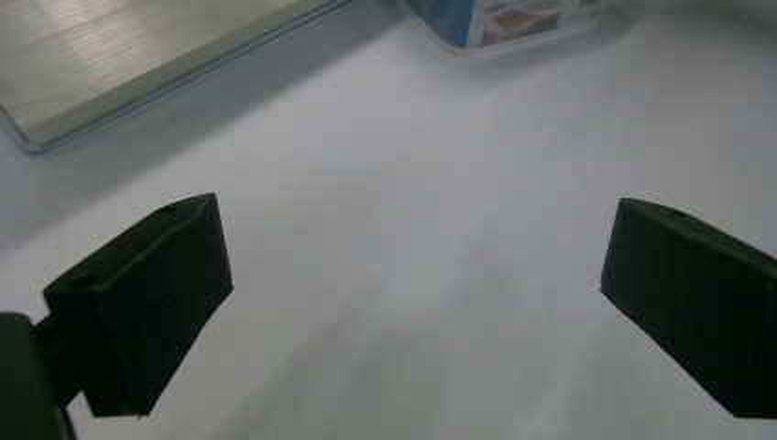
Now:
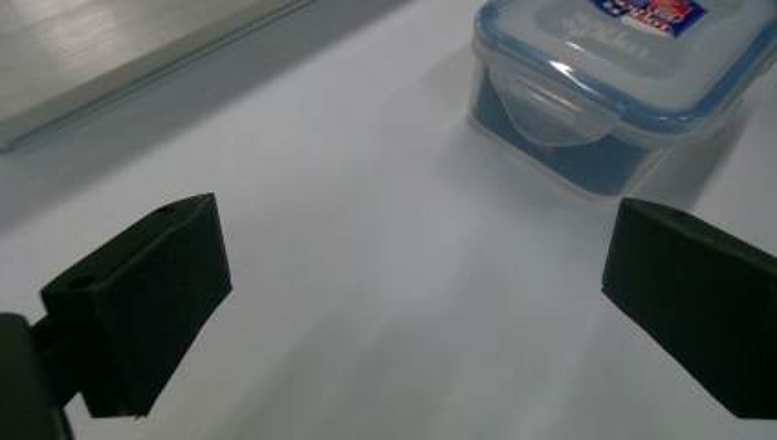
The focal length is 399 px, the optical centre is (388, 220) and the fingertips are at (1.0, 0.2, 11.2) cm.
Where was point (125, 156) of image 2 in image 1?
[154, 159]
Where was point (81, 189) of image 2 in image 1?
[112, 191]
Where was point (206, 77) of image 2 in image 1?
[231, 82]
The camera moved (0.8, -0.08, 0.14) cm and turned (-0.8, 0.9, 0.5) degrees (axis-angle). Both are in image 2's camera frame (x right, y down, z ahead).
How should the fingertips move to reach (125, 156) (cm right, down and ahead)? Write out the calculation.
Same point in image 1: (154, 159)
Lens distortion: small
Without the rotation = (154, 159) rotated by (0.8, -0.9, -0.5) degrees = (144, 155)
Disparity in x = 144 - 125 = 19 px
Pixels from centre = 144 - 388 = -244 px
Depth = (focal length * move right - pixels from centre * move ahead) / disparity = (399 * 0.8 - (-244) * 0.14) / 19 = (319.2 - (-34.16)) / 19 = 353.36 / 19 = 18.6 cm
Right of the camera = (x - centre x) * depth / focal length = (125 - 388) * 18.6 / 399 = -12.3 cm
Down from the camera = (y - centre y) * depth / focal length = (156 - 220) * 18.6 / 399 = -3.0 cm
From the fingertips = (right, down, depth) - fingertips = (-12.3, -3.0, 18.6) - (1.0, 0.2, 11.2) = (-13.3, -3.2, 7.4) cm
Between the fingers? no
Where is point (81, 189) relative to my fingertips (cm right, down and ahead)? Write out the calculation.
Same point in image 1: (112, 191)
Lens distortion: small
Without the rotation = (112, 191) rotated by (0.8, -0.9, -0.5) degrees = (102, 188)
Disparity in x = 102 - 81 = 21 px
Pixels from centre = 102 - 388 = -286 px
Depth = (focal length * move right - pixels from centre * move ahead) / disparity = (399 * 0.8 - (-286) * 0.14) / 21 = (319.2 - (-40.04)) / 21 = 359.24 / 21 = 17.1 cm
Right of the camera = (x - centre x) * depth / focal length = (81 - 388) * 17.1 / 399 = -13.2 cm
Down from the camera = (y - centre y) * depth / focal length = (189 - 220) * 17.1 / 399 = -1.3 cm
From the fingertips = (right, down, depth) - fingertips = (-13.2, -1.3, 17.1) - (1.0, 0.2, 11.2) = (-14.2, -1.5, 5.9) cm
Between the fingers? no
